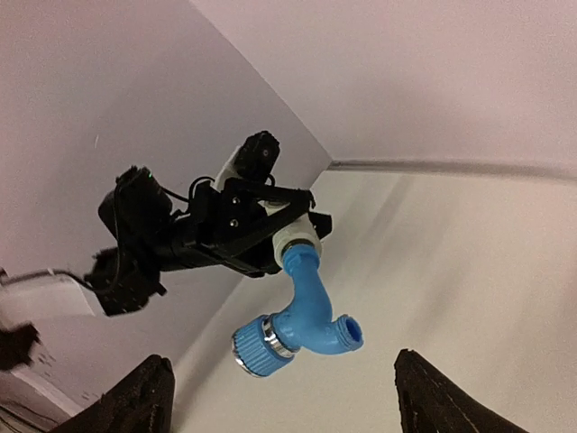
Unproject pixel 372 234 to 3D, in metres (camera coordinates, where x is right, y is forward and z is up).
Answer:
(0.160, 0.530, -0.031)

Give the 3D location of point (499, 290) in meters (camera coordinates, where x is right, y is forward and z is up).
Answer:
(0.266, 0.308, -0.089)

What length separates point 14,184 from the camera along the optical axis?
463mm

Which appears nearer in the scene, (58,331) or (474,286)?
(474,286)

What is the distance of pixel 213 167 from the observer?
67.9 cm

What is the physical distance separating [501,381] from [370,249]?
12.09 inches

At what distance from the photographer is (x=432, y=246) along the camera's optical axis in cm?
42.4

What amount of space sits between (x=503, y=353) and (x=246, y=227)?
1.002 feet

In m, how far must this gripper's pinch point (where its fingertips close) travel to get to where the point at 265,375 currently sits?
0.095

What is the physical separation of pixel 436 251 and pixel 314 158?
46.7cm

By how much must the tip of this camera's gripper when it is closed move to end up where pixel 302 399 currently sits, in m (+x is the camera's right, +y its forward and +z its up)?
(0.028, 0.303, -0.212)

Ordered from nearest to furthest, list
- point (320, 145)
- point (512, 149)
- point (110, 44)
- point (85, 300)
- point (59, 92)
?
point (85, 300)
point (512, 149)
point (59, 92)
point (110, 44)
point (320, 145)

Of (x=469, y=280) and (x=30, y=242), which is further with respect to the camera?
(x=30, y=242)

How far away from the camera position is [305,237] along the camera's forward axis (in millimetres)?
231

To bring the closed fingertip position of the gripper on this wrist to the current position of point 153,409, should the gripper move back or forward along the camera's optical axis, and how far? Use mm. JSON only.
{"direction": "back", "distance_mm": 17}

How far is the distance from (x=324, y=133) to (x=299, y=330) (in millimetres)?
660

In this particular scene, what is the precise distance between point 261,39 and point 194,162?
1.003 feet

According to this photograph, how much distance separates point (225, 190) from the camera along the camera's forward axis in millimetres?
261

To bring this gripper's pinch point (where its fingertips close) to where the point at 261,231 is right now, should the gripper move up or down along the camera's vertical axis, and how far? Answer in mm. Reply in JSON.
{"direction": "up", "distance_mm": 40}

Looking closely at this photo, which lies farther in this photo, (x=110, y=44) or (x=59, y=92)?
(x=110, y=44)

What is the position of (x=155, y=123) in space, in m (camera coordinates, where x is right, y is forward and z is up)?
(-0.267, 0.601, 0.199)

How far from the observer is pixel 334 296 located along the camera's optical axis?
0.497 m

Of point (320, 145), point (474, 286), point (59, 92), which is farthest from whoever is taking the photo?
point (320, 145)

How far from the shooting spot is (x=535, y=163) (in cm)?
37.4

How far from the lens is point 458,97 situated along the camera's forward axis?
0.403 meters

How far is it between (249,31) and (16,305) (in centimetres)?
64.6

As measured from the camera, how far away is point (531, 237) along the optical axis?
12.26 inches
